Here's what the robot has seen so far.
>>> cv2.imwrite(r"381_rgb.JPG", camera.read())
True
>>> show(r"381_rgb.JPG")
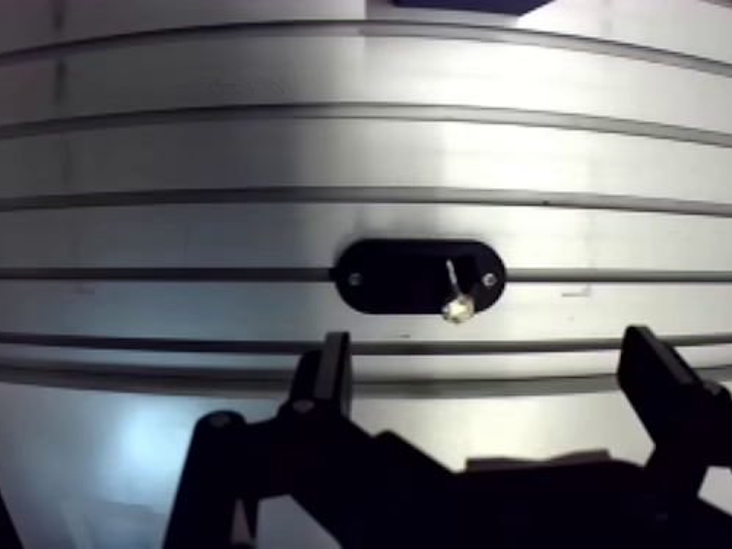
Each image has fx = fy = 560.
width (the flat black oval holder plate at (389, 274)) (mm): 45
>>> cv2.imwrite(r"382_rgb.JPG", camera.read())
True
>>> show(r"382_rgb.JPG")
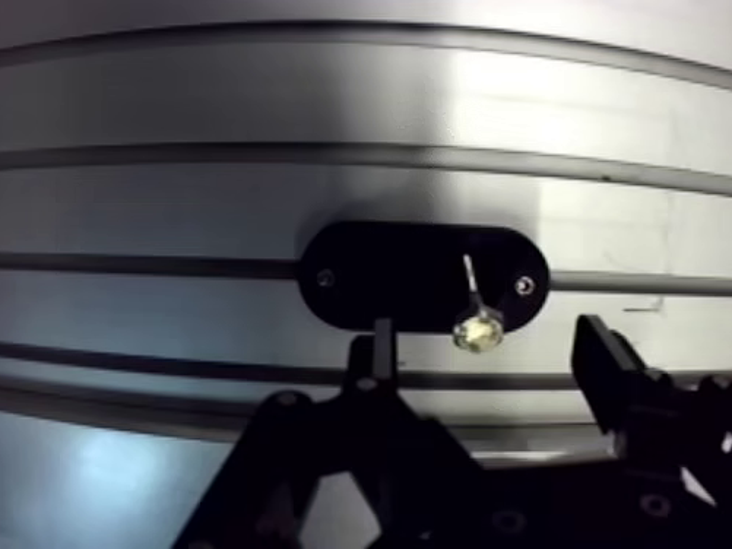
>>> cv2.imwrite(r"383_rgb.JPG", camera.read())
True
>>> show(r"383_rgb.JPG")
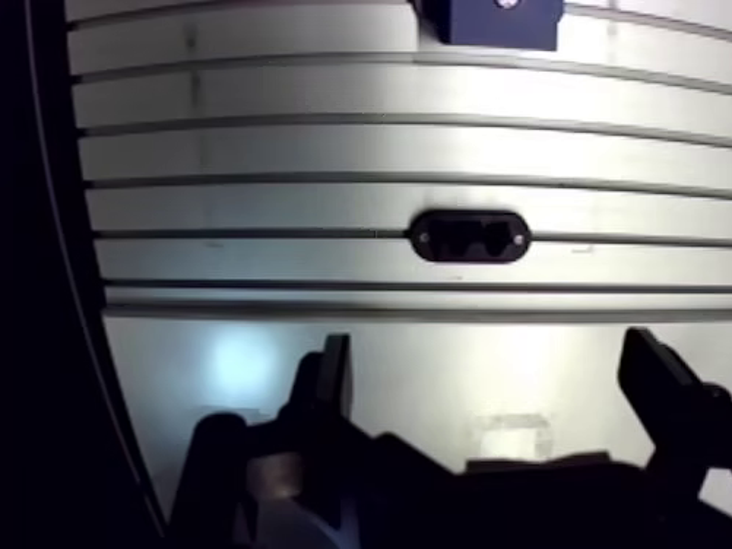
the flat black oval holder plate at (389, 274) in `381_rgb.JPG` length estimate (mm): 108
